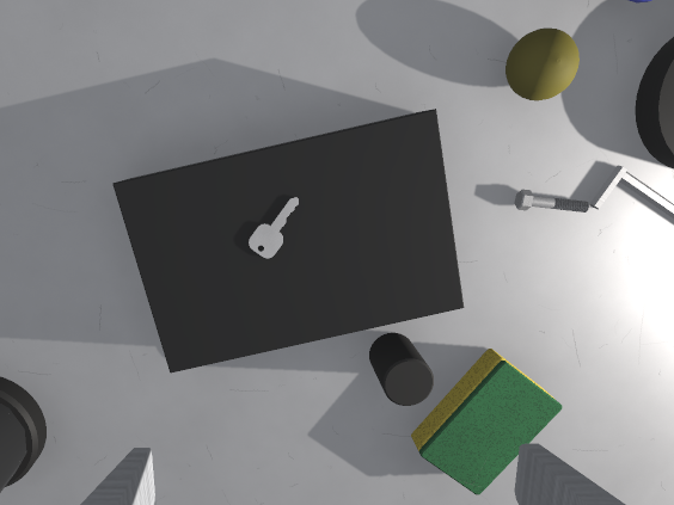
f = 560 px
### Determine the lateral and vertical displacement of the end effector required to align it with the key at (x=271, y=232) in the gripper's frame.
1.8 cm left, 1.1 cm up

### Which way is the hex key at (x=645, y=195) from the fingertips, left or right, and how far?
24.7 cm right

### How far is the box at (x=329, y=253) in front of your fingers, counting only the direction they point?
25.2 cm

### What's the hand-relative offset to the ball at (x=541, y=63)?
14.6 cm right, 11.0 cm up, 26.3 cm forward

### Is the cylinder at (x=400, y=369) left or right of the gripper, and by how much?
6.8 cm right

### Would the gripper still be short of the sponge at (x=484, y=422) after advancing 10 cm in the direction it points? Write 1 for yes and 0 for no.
1

